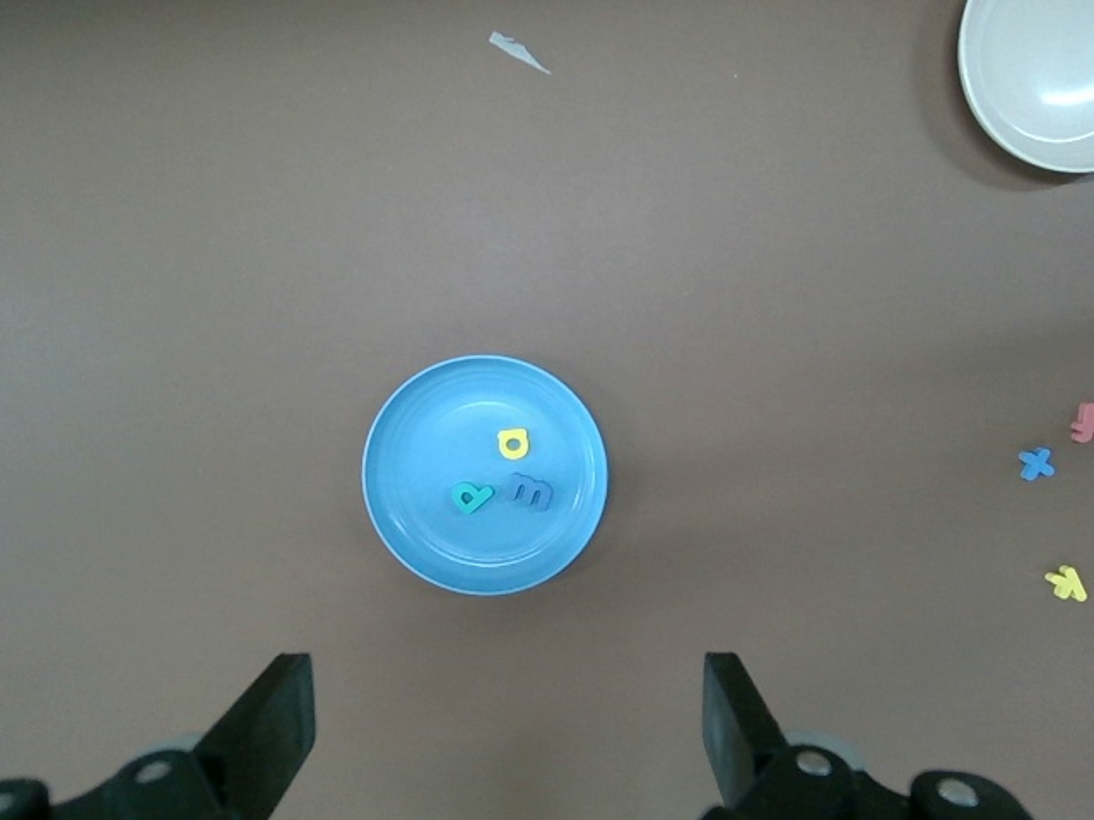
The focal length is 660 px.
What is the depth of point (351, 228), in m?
0.53
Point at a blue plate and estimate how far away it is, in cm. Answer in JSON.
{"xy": [481, 520], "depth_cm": 55.6}
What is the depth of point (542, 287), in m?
0.54
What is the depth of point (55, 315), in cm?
54.0
